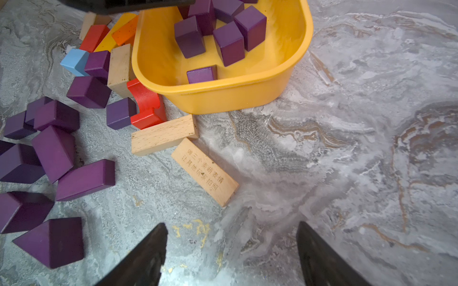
| vertical aim offset for the yellow storage bin at pixel (252, 82), gripper frame (inches; count down as positive) | -2.7 |
| fingertips to the plain tan wooden plank at pixel (164, 135) (inches) | 4.9 |
| left or right the yellow storage bin at pixel (252, 82) | right |
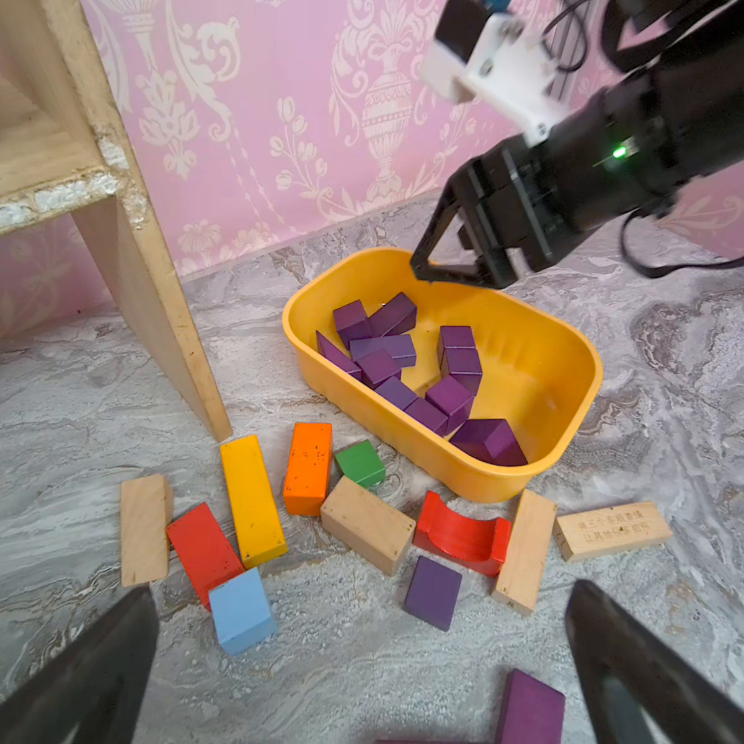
| fingertips to the purple cube at pixel (395, 318) (inches) | 13.3 |
| left or right the yellow block at pixel (250, 494) | left |
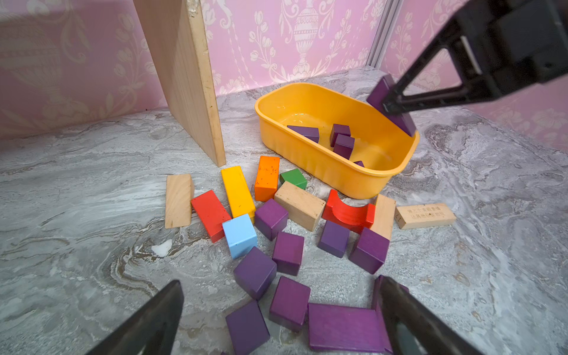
| fingertips to the yellow block at pixel (241, 203) (inches) | 6.7 |
| left or right the light-blue cube at pixel (239, 231) | left |
